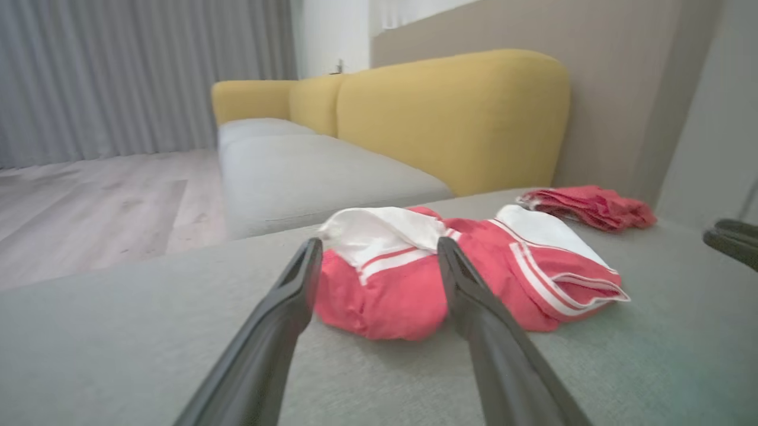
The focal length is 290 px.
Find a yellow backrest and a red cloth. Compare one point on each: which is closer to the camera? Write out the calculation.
Yellow backrest: at (314, 90), depth ≈ 182.9 cm
Red cloth: at (590, 205), depth ≈ 40.0 cm
Compare the depths: 40.0 < 182.9
Closer to the camera: red cloth
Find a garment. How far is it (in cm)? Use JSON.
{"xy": [380, 297], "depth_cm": 20.9}
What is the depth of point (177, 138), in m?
3.002
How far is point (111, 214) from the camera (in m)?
1.437
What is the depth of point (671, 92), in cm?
66.7
